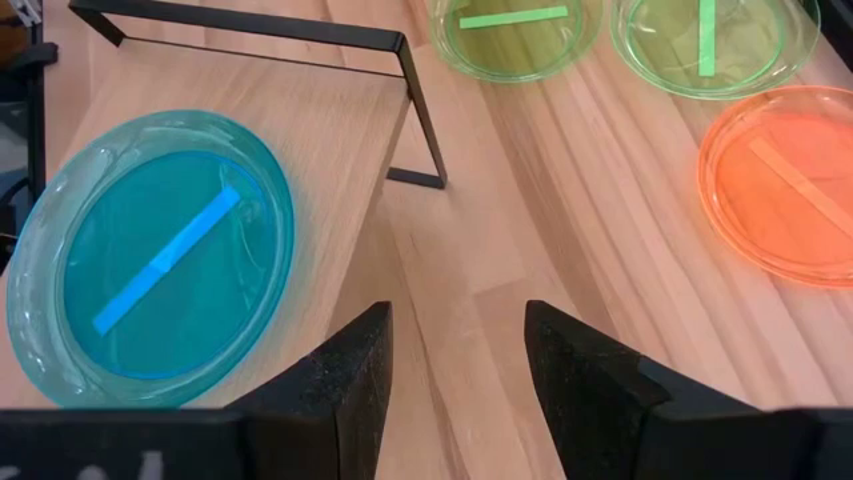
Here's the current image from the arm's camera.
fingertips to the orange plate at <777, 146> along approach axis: 0.25 m
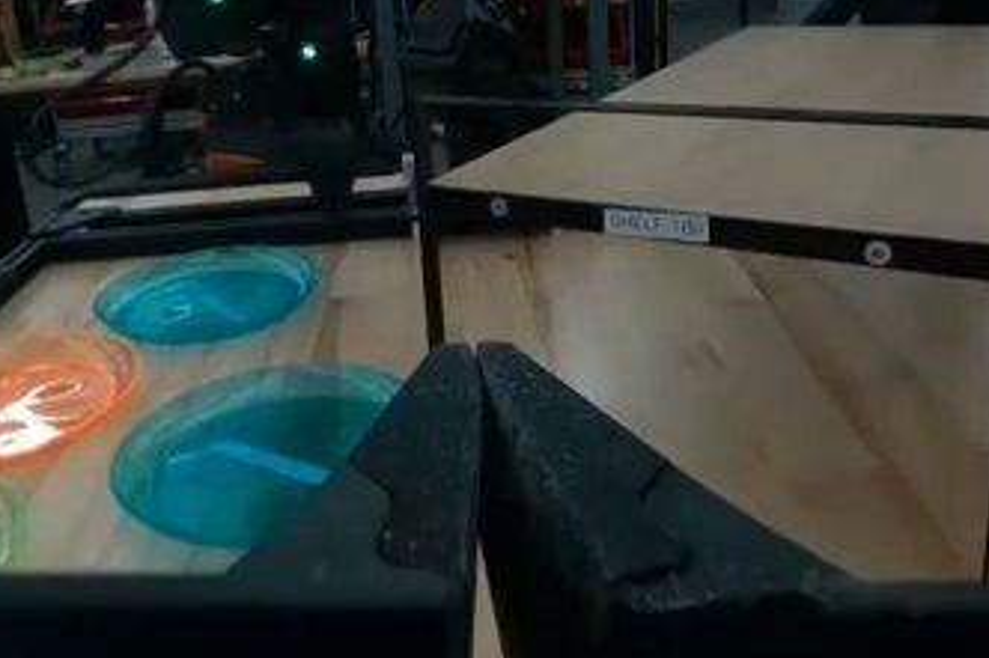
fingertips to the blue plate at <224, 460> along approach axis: 0.31 m
